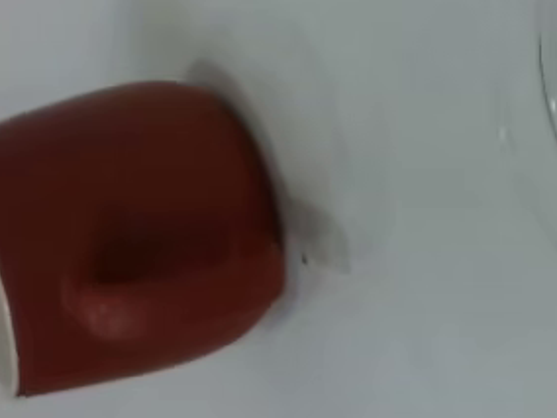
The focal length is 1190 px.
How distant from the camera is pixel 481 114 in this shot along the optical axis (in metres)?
0.27

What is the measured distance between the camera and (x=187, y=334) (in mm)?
363

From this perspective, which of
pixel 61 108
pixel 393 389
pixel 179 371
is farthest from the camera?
pixel 179 371

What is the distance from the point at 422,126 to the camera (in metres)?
0.29

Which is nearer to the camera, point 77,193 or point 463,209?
point 463,209

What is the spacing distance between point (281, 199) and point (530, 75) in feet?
0.46

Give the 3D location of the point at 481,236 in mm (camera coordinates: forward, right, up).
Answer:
(283, 49, -7)

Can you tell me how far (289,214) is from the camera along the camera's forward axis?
374 mm

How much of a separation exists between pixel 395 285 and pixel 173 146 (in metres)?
0.09

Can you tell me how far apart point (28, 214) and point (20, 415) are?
52.0 cm

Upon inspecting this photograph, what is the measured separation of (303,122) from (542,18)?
0.390 ft

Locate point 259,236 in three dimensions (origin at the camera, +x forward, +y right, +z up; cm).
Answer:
(36.5, -0.6, -0.8)

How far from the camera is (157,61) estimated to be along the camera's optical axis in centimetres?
43.9

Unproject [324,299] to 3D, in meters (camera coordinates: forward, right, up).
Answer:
(0.369, 0.014, -0.028)

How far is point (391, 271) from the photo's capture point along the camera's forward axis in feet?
1.07

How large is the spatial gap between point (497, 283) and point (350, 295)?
0.08 meters

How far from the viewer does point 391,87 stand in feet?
0.99

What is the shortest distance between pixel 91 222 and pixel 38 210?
0.01m

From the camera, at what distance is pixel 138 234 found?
0.35m

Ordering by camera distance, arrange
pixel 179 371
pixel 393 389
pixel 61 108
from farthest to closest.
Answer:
pixel 179 371, pixel 61 108, pixel 393 389

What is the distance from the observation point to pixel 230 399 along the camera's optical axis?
0.47 m

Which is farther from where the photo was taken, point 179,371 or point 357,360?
point 179,371
